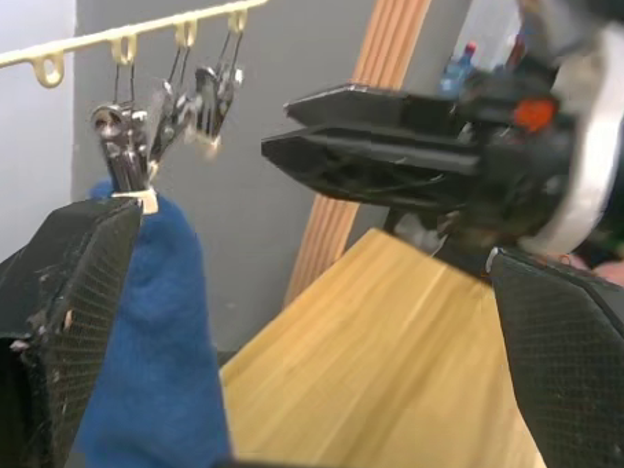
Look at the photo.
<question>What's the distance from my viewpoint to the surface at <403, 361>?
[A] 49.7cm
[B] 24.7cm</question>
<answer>[A] 49.7cm</answer>
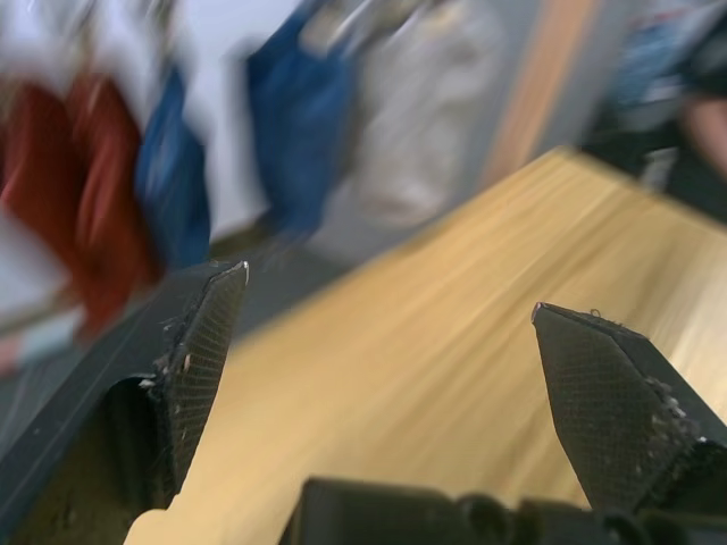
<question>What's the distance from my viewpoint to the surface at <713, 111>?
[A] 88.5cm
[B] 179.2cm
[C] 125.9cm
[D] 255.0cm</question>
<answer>[A] 88.5cm</answer>
